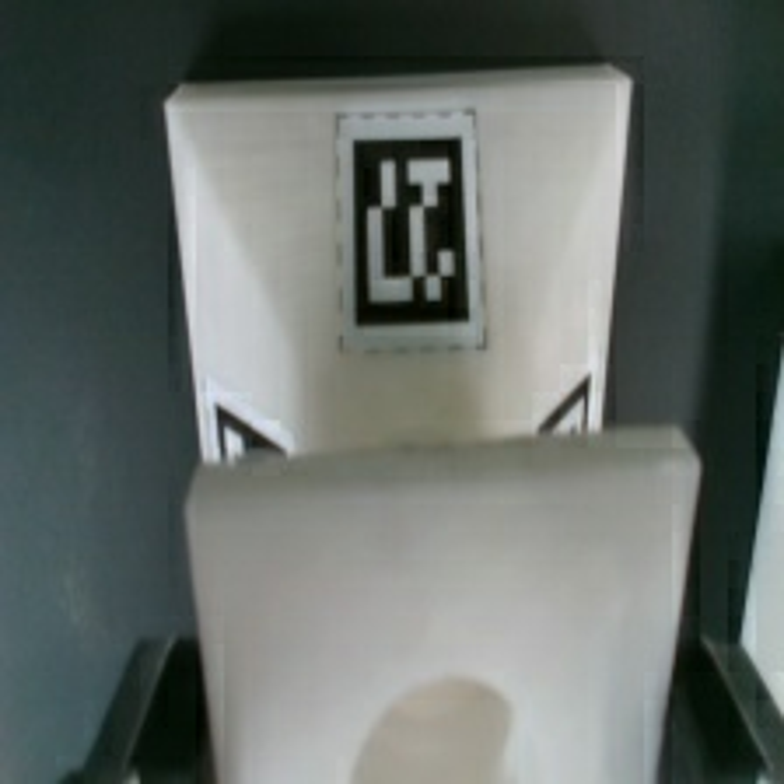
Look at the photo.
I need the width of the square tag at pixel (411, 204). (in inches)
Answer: The square tag at pixel (411, 204): about 1.1 inches.
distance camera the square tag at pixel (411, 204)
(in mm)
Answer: It's roughly 108 millimeters from the lens.
